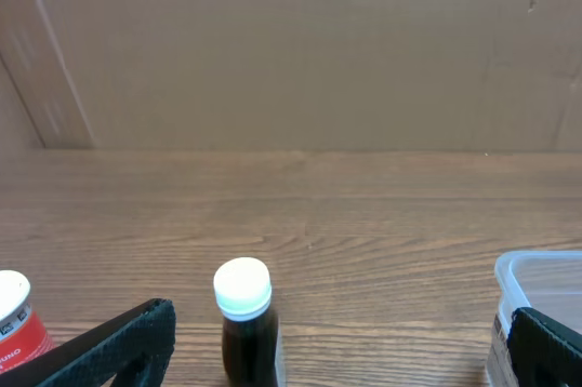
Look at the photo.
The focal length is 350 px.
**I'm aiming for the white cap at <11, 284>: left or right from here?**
Left.

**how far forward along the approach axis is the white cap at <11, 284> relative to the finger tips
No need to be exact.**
2 in.

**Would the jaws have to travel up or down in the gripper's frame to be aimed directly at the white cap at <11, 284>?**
Down.

